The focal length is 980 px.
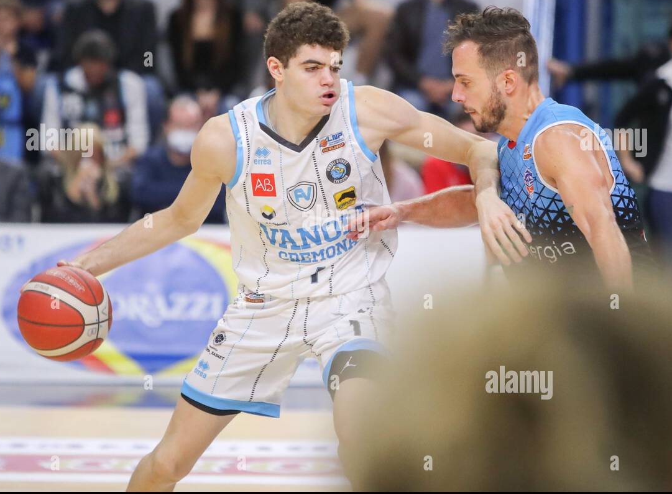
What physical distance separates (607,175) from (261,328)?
1563mm

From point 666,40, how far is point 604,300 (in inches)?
238

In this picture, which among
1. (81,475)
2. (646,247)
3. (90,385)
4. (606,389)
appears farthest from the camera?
(90,385)

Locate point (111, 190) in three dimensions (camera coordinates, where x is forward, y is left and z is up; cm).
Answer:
(831, 190, 48)

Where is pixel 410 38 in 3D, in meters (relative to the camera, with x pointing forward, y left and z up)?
(8.59, -0.65, 1.82)

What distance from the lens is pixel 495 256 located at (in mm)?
3926

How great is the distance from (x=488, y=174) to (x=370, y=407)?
45.9 inches

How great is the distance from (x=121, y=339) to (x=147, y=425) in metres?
1.48

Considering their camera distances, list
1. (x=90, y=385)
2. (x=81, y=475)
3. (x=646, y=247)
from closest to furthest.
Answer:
(x=646, y=247) < (x=81, y=475) < (x=90, y=385)

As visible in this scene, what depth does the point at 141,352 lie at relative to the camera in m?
7.76

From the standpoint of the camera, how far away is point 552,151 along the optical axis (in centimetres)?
378

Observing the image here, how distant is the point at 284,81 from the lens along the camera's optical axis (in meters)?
4.20

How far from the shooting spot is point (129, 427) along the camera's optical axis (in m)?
6.41

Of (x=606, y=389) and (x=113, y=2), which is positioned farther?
(x=113, y=2)

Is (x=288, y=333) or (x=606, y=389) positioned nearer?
(x=606, y=389)

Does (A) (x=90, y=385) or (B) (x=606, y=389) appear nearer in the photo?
(B) (x=606, y=389)

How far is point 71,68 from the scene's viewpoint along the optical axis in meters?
8.69

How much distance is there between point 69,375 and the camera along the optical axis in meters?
7.71

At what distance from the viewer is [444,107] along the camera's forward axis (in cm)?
850

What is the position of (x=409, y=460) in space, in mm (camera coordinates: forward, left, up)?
(3209, -240, -698)

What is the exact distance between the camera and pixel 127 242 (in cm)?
442

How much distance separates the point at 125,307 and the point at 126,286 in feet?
0.55

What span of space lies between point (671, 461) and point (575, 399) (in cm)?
40
